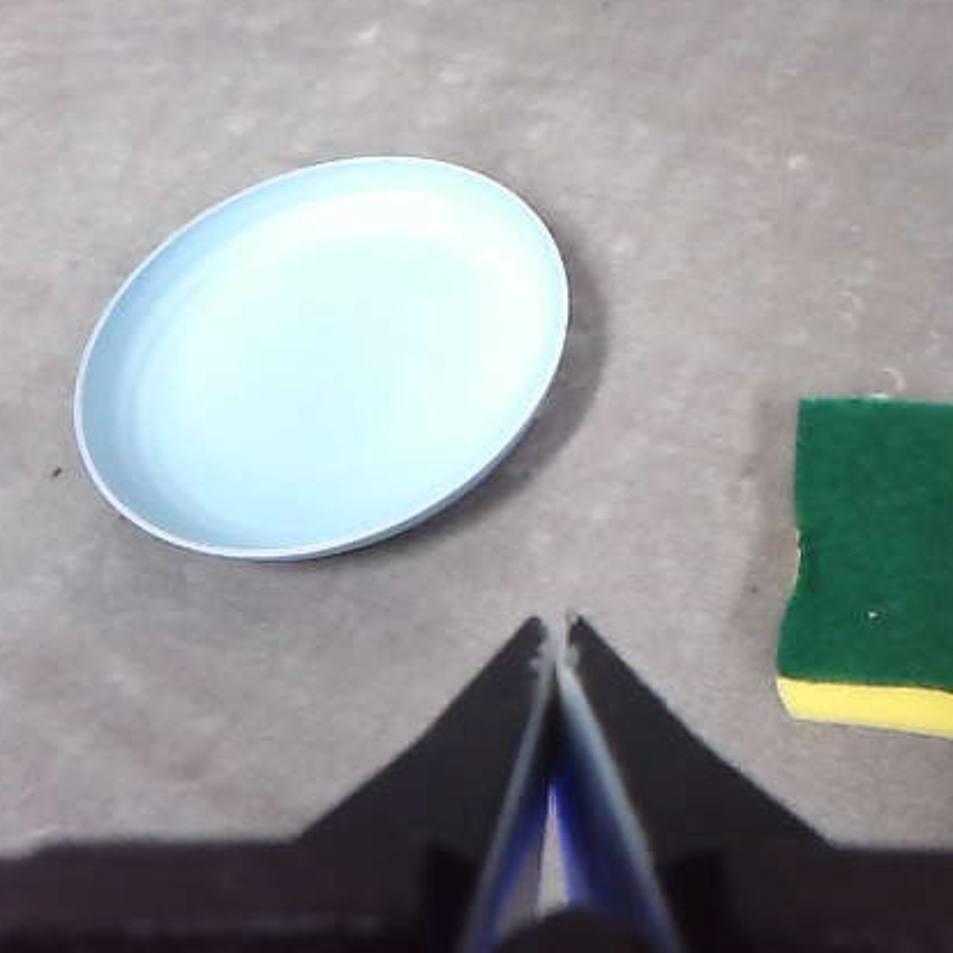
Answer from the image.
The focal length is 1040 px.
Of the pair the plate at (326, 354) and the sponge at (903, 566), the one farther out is the plate.
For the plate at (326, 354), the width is 197 millimeters.
